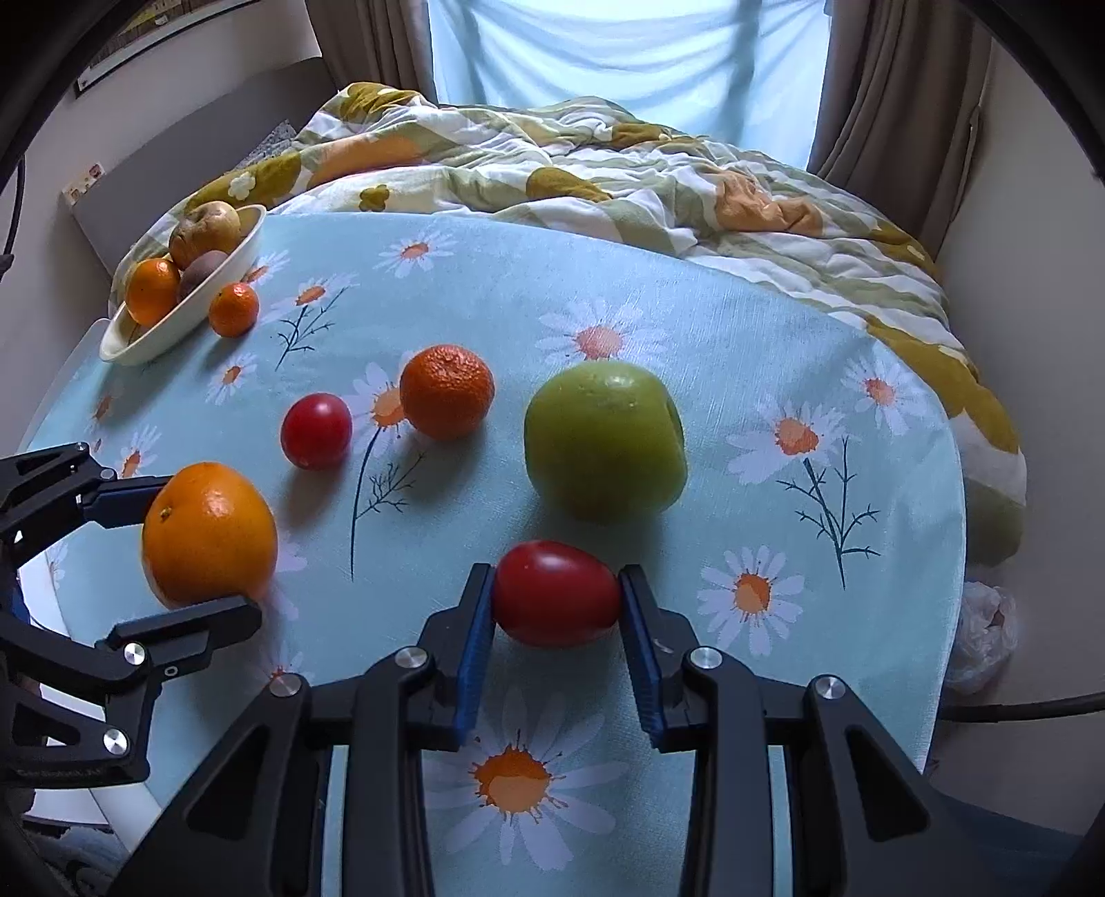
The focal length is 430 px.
I'm about to grab the red tomato at x=554, y=592. How wide is it (cm)?
=> 3.4 cm.
